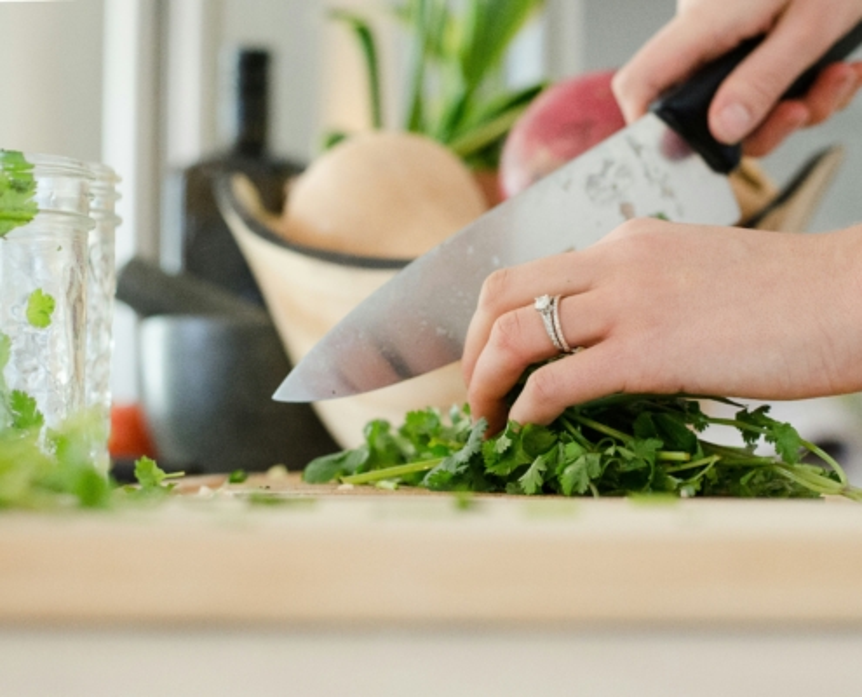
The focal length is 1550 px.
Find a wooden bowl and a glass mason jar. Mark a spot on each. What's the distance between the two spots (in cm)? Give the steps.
Wooden bowl: pixel (321, 307), depth ≈ 82.3 cm
Glass mason jar: pixel (101, 305), depth ≈ 65.7 cm
Offset in the image plane ≈ 8.1 cm
Depth offset = 82.3 - 65.7 = 16.6 cm
Total distance = √(offset in the image plane² + depth offset²) = √(8.1² + 16.6²) = 18.5 cm
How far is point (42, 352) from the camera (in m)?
0.598
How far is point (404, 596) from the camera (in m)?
0.460
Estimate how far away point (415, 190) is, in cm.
86.7
